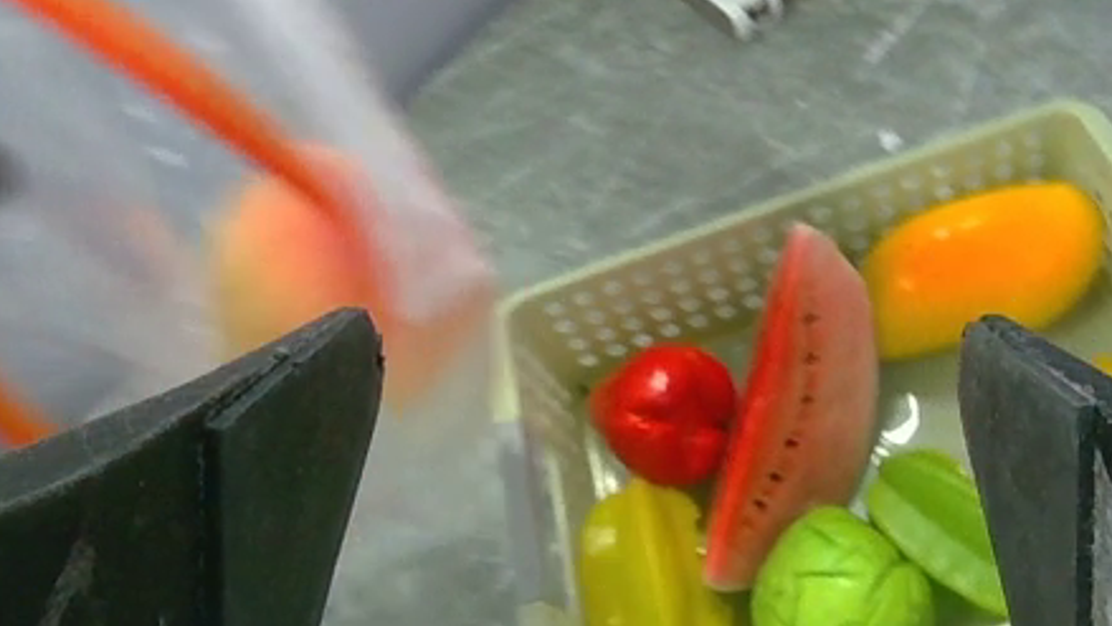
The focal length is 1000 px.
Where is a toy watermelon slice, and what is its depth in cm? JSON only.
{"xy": [806, 416], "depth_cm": 42.0}
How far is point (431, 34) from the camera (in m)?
0.73
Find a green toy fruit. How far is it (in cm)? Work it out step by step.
Location: (842, 606)
Edges: (753, 620), (910, 563)
Size in the image = √((910 − 753)² + (620 − 563)²) = 167 px
Actual size ≈ 6.4 cm
Depth = focal length × actual size / size in the image = 1000 × 6.4 / 167 = 38.3 cm
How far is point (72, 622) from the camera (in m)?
0.07
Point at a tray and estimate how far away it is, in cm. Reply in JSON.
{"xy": [695, 285], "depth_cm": 49.1}
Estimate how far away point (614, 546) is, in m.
0.41
